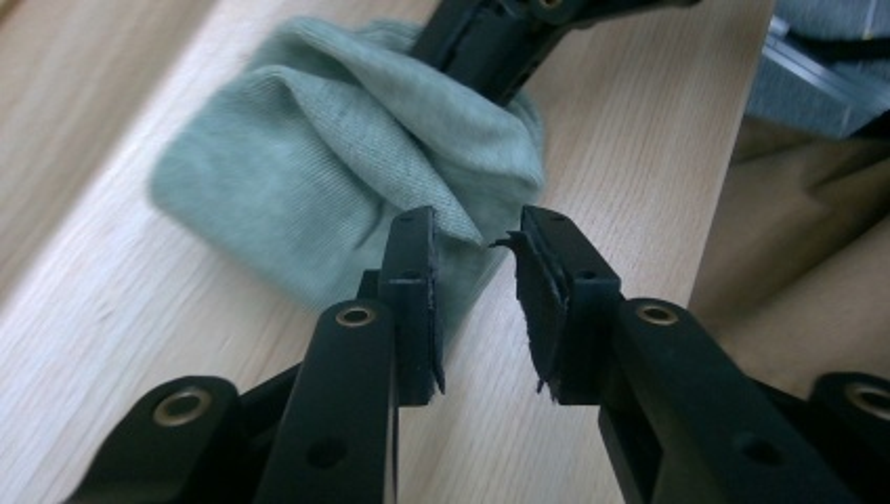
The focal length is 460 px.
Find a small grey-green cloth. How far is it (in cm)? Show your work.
Pixel: (341, 139)
Edge pixels: (282, 284), (423, 66)
Size in pixels = √((423 - 282)² + (284 - 66)²) = 260 px
True size ≈ 5.6 cm
Distance = focal length · true size / size in pixels = 460 · 5.6 / 260 = 9.9 cm
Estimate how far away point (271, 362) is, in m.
0.122
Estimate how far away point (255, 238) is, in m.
0.097
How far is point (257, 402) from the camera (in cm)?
6.5
